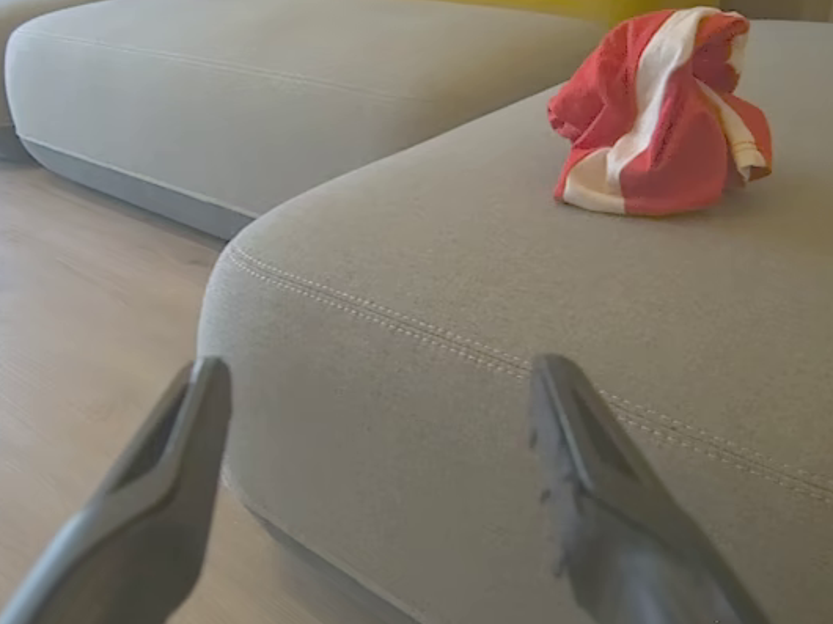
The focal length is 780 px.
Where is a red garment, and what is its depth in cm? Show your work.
Pixel: (654, 118)
Opposite edges: (551, 122), (753, 105)
Span in pixels = √((753 − 551)² + (122 − 105)²) = 203 px
True span ≈ 13.7 cm
Distance from the camera = focal length × true span ÷ span in pixels = 780 × 13.7 ÷ 203 = 52.6 cm
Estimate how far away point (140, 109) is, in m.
1.25
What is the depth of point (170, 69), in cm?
116.9
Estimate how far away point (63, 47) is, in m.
1.33
